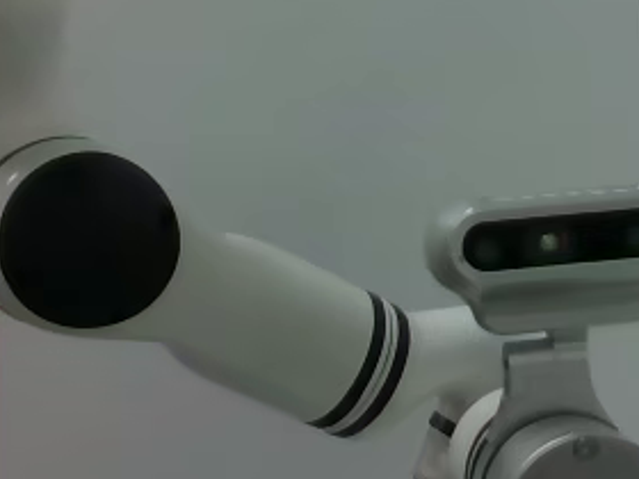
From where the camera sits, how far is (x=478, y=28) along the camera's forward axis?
0.798 metres

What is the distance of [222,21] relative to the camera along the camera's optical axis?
817mm

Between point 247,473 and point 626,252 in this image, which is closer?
point 626,252

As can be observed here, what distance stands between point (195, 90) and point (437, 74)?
0.142 meters

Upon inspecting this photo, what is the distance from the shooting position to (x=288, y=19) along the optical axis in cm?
81.2

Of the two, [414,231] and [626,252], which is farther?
[414,231]

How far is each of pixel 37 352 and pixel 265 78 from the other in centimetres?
20.4

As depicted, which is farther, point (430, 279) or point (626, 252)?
point (430, 279)

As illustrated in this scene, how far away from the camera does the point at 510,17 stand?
31.34 inches

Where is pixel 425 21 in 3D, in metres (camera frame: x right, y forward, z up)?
(0.062, 0.802, 0.128)

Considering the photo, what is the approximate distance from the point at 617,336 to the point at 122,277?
0.352 metres

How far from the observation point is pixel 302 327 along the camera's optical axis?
0.595m

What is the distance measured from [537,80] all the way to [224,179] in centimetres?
19.1

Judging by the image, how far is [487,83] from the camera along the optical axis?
2.613 feet

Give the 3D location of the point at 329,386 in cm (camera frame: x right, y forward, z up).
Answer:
(0.5, 60.6, -6.4)

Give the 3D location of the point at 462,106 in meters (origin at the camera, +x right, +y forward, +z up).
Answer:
(0.083, 0.798, 0.078)

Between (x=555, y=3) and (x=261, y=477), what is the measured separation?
32.2cm

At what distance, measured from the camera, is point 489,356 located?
628 millimetres

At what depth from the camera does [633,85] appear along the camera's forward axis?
0.786 meters

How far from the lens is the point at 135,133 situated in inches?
32.29

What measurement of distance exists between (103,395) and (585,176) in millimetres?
304
